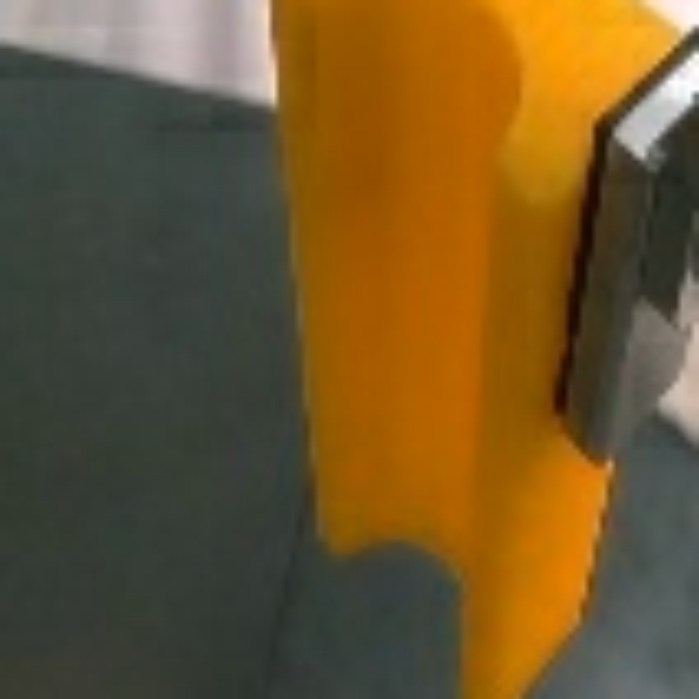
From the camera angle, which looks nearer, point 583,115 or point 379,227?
point 583,115

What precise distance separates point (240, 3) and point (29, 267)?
0.39 meters

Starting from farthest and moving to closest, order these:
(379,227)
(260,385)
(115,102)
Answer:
1. (260,385)
2. (115,102)
3. (379,227)

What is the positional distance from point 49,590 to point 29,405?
0.05 m

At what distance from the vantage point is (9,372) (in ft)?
1.13

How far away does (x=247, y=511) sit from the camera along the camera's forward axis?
428 mm

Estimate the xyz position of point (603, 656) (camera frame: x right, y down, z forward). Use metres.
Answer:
(0.104, 0.094, 0.411)

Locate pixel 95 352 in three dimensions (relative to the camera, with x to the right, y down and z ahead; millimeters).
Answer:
(-90, 2, 375)

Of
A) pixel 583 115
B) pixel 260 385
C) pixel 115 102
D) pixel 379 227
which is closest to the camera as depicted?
pixel 583 115

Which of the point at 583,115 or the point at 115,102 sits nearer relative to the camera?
the point at 583,115

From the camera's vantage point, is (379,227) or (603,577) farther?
(603,577)

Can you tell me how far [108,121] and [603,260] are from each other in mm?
315

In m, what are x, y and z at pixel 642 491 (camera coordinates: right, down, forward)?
(0.128, 0.047, 0.443)

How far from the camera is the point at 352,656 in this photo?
42.4cm

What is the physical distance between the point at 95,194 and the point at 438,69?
273 mm

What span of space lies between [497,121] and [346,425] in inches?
2.18

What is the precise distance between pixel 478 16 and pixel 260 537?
12.66 inches

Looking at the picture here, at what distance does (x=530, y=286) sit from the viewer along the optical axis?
116mm

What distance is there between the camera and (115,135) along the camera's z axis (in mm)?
399

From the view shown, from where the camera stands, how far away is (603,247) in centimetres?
11.0

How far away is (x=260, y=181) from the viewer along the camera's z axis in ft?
1.52

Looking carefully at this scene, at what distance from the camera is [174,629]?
1.265 ft

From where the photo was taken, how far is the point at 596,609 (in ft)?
1.38
